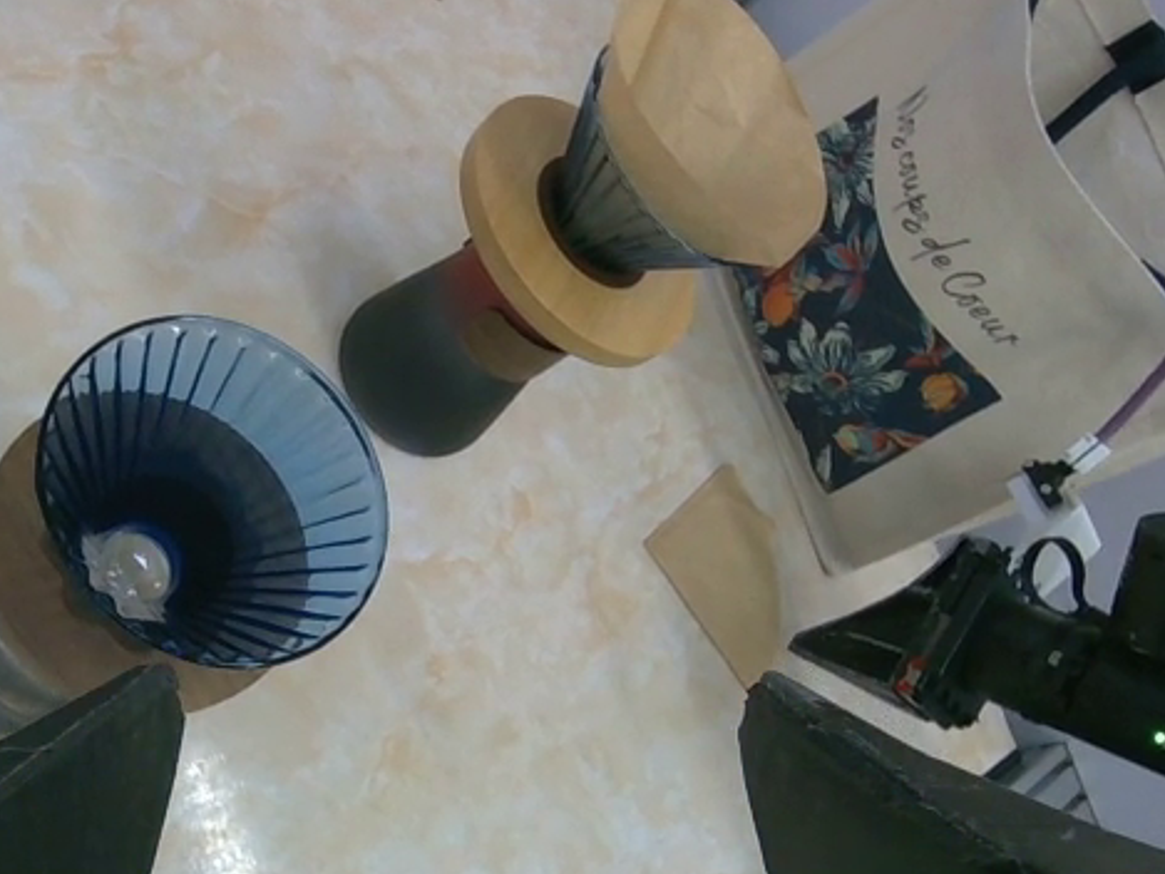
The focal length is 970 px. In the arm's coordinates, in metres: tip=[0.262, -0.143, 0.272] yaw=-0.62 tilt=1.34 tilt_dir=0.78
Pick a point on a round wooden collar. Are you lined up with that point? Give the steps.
Round wooden collar: at (609, 324)
Where the gripper would land if lowered vertically: (55, 865)
Offset right in the image: about 0.146 m
Offset up in the image: about 0.204 m
Image right, in the arm's axes = (cos(yaw), sin(yaw)) = (cos(-0.62), sin(-0.62)) = (0.814, -0.581)
Image up, in the arm's axes = (-sin(yaw), cos(yaw)) = (0.581, 0.814)
Move = offset right * image right + offset up * image up = 0.146 * (0.814, -0.581) + 0.204 * (0.581, 0.814) = (0.237, 0.081) m
Target = tip + move = (0.262, -0.143) + (0.237, 0.081) = (0.499, -0.062) m
Distance to move = sqrt(0.237^2 + 0.081^2) = 0.250 m
Lined up (within 0.02 m)? 0.250 >= 0.02, so no
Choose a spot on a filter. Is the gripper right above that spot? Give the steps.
Filter: at (212, 485)
Where the gripper would land if lowered vertically: (55, 865)
Offset right in the image: about 0.005 m
Offset up in the image: about 0.103 m
Image right, in the arm's axes = (cos(yaw), sin(yaw)) = (cos(-0.62), sin(-0.62)) = (0.814, -0.581)
Image up, in the arm's axes = (-sin(yaw), cos(yaw)) = (0.581, 0.814)
Move = offset right * image right + offset up * image up = 0.005 * (0.814, -0.581) + 0.103 * (0.581, 0.814) = (0.064, 0.081) m
Target = tip + move = (0.262, -0.143) + (0.064, 0.081) = (0.326, -0.062) m
Distance to move = sqrt(0.064^2 + 0.081^2) = 0.103 m
Lined up (within 0.02 m)? 0.103 >= 0.02, so no
